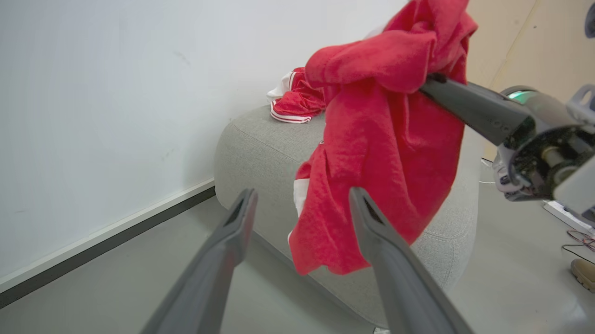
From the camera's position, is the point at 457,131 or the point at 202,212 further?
the point at 202,212

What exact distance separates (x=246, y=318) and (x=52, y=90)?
559 mm

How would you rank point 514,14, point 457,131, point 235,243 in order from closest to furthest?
point 235,243, point 457,131, point 514,14

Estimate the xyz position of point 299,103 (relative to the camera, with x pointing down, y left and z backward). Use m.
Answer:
(-0.157, -0.005, -0.481)

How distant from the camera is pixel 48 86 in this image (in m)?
0.34

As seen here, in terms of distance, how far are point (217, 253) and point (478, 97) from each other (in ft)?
0.55

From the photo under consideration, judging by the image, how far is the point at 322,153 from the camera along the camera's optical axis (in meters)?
0.17

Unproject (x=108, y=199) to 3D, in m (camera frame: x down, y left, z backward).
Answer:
(0.052, 0.434, -0.507)

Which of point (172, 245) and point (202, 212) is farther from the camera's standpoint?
point (202, 212)

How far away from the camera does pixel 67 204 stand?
44.3 centimetres

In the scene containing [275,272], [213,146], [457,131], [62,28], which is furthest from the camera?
[213,146]

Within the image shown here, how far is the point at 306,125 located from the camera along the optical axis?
49.1 centimetres

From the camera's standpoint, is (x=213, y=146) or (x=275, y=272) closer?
(x=275, y=272)

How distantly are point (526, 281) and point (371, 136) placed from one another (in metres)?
0.91

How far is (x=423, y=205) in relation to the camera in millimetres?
166

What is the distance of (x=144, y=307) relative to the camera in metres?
0.47

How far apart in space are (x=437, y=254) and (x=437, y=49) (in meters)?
0.31

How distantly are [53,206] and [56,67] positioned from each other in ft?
0.88

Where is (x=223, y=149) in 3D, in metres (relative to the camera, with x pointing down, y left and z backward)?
(-0.063, 0.169, -0.519)

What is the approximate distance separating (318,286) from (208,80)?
0.57 m

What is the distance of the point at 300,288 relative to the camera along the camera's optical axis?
22.38 inches

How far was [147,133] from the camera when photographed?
508mm

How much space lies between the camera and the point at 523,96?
0.16 m
